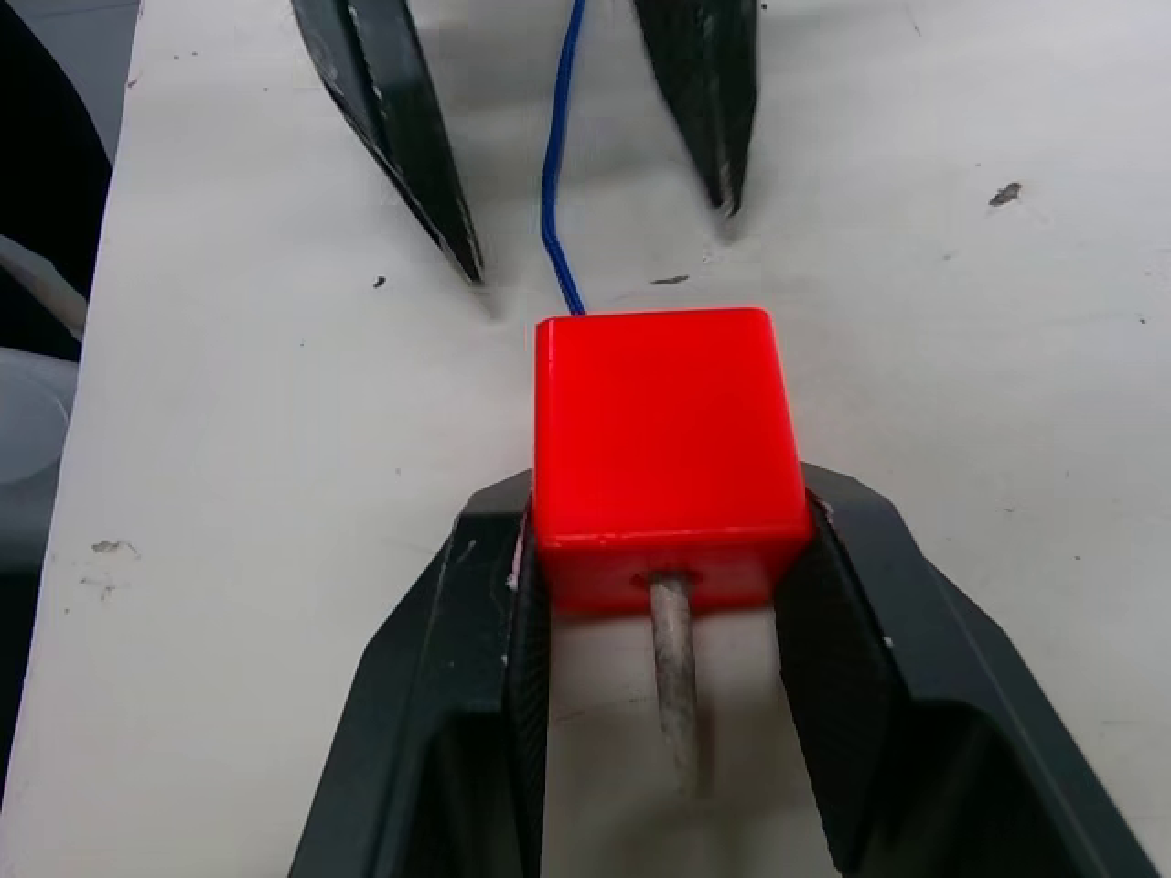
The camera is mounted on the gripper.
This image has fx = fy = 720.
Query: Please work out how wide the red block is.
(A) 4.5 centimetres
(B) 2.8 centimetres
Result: B
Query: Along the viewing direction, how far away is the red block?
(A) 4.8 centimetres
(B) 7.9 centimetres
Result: B
